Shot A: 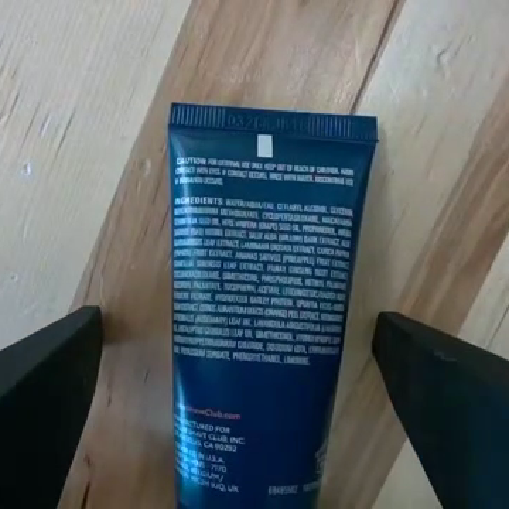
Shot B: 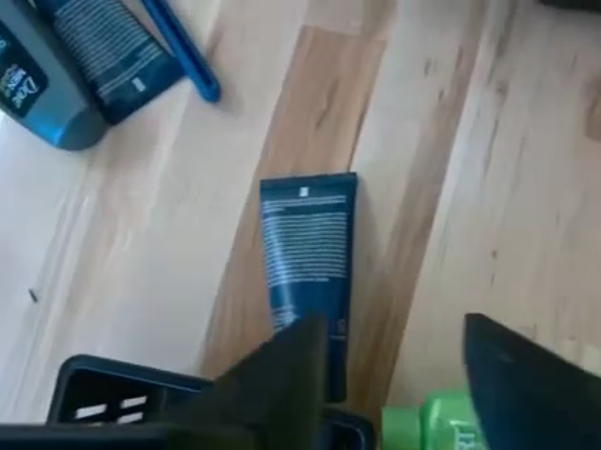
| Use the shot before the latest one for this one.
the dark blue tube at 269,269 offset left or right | 0.4 cm right. |
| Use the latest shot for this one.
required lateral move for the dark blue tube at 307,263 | Left. |
